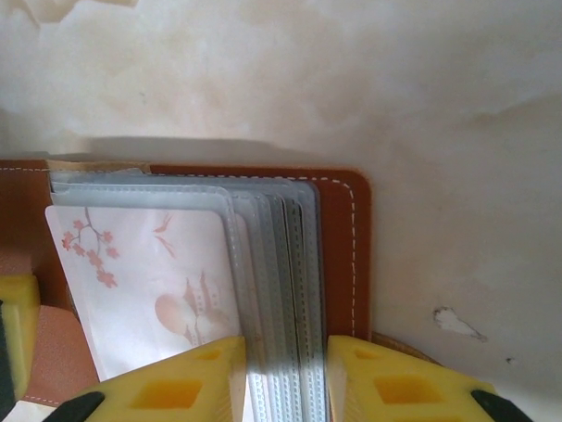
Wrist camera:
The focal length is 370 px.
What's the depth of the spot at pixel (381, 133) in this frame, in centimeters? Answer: Approximately 7.4 cm.
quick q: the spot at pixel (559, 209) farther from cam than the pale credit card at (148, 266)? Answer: No
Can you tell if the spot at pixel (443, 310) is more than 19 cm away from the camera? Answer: No
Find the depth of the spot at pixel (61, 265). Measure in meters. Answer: About 0.122 m from the camera.
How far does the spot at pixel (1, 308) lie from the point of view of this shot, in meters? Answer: 0.103 m from the camera.
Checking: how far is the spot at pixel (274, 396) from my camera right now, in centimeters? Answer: That's 9.8 cm.
